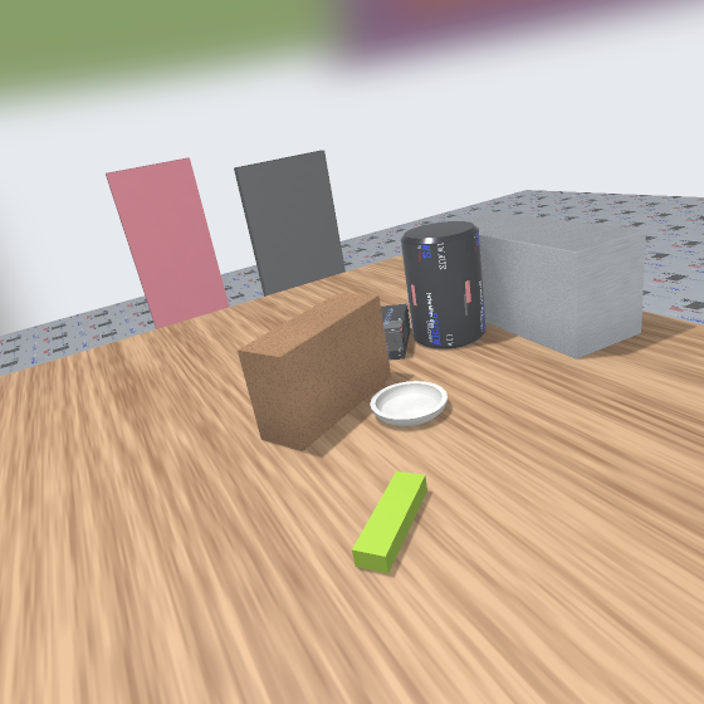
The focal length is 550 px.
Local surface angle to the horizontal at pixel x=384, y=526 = 0°
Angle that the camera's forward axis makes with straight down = 67°
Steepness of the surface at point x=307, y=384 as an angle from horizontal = 90°
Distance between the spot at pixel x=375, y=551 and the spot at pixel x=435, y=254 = 11.4 in
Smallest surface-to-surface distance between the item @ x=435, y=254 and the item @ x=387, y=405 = 3.3 in
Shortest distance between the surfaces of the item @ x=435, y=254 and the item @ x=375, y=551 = 8.2 in
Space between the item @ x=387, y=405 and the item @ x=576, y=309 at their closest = 4.9 in
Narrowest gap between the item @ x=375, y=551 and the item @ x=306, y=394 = 3.5 in
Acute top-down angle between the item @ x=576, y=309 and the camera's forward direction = 21°
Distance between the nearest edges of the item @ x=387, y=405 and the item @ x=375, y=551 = 2.6 in
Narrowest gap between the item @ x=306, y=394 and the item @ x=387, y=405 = 0.6 in
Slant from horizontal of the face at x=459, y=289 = 90°
